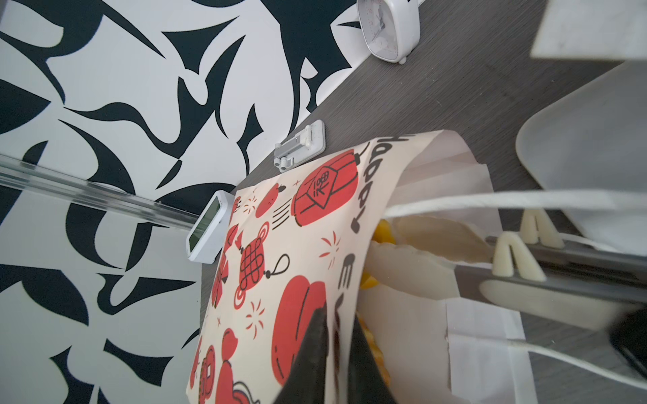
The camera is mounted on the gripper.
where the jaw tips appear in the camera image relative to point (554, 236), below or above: below
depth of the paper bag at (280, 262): 154 millimeters
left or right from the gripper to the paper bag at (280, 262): left
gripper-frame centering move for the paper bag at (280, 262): left 33 millimeters, down 20 millimeters
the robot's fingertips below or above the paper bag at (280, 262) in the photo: below
